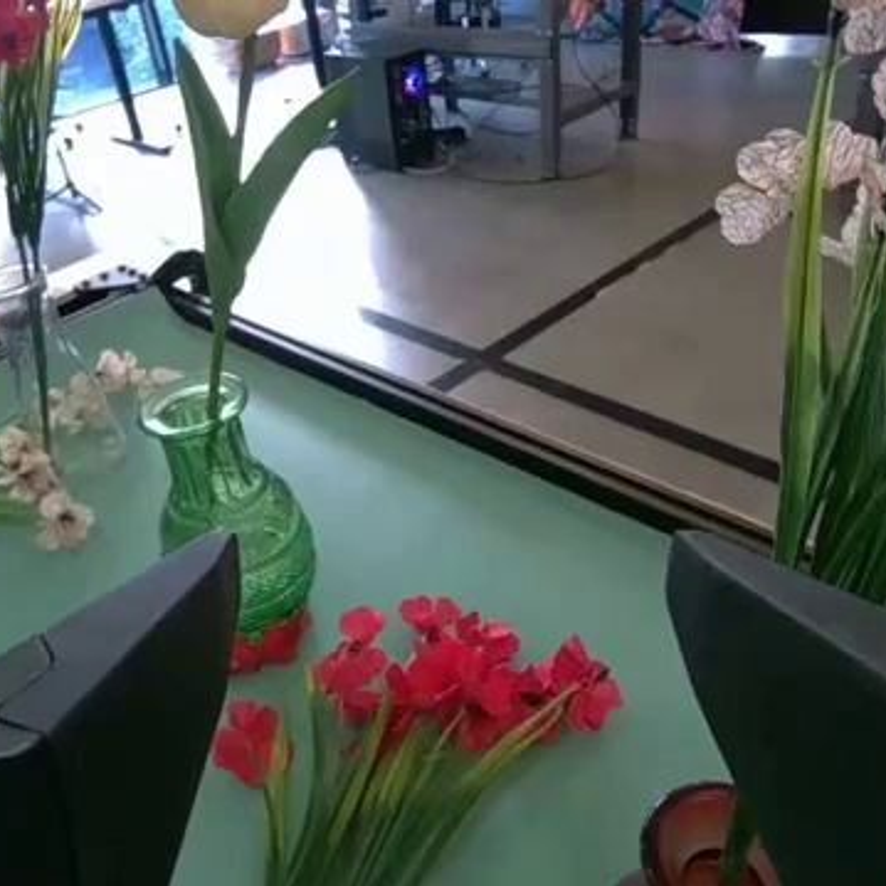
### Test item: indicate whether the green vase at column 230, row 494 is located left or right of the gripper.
Left

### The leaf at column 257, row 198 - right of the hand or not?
No

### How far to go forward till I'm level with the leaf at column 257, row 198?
18.4 centimetres

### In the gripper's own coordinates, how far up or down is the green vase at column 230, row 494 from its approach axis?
Down 9.7 centimetres

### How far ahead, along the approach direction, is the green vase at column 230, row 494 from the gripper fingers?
23.8 centimetres

